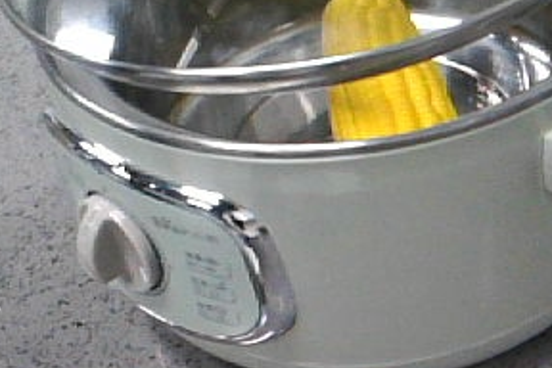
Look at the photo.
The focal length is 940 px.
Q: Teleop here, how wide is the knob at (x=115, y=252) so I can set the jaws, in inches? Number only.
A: 1.4
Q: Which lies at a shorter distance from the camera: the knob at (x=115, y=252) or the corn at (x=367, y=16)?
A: knob
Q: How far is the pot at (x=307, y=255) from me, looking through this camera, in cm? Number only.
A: 30.8
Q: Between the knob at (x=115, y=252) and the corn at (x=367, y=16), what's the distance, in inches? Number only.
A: 6.0
